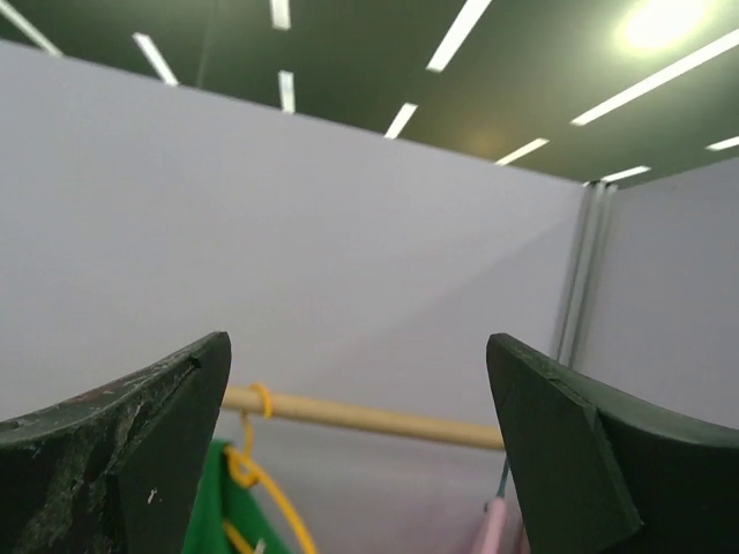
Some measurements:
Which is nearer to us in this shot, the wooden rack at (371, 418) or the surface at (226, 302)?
the wooden rack at (371, 418)

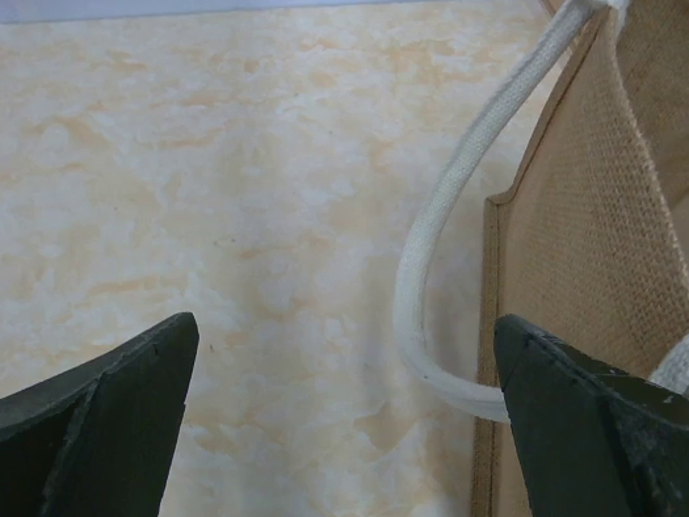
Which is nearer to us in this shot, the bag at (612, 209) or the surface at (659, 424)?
the surface at (659, 424)

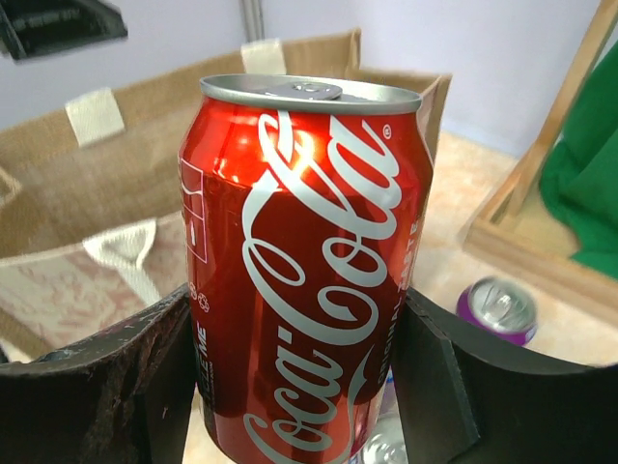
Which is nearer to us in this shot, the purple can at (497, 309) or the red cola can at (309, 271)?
the red cola can

